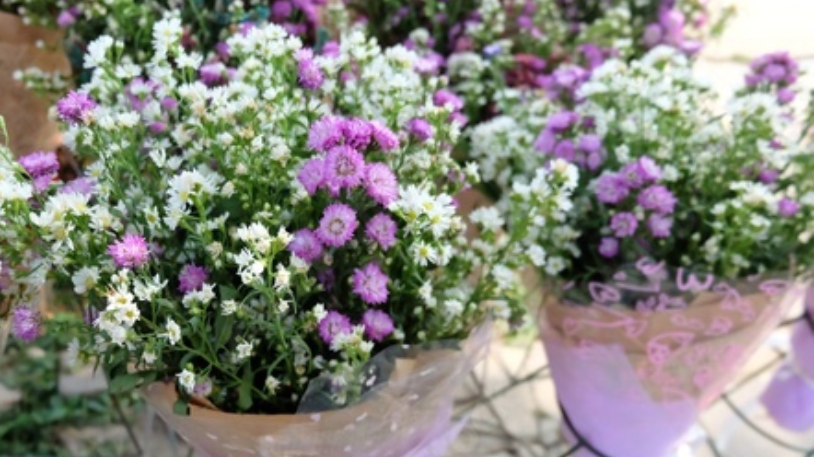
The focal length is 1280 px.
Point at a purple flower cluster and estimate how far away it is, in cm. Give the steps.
Location: (643, 198)
Endpoints: (616, 255), (649, 157)
Span in the image = √((649 - 616)² + (255 - 157)²) = 103 px
Real span ≈ 8.7 cm
Depth = focal length × real span / span in the image = 1280 × 8.7 / 103 = 108.1 cm
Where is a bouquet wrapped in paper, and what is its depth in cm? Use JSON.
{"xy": [279, 255], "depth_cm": 92.1}
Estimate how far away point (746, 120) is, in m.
1.12
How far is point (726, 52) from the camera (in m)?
1.57
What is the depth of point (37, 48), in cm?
132.7
